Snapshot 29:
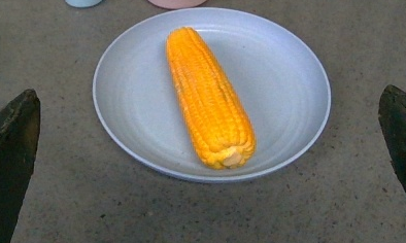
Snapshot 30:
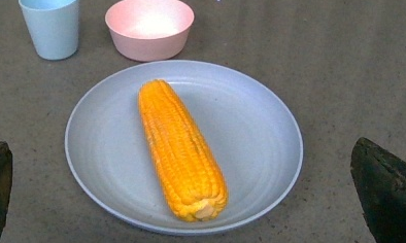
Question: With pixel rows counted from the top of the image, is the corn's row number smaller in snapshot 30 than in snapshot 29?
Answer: no

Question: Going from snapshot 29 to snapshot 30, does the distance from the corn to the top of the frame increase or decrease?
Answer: increase

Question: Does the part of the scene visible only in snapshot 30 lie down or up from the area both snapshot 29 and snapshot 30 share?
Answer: up

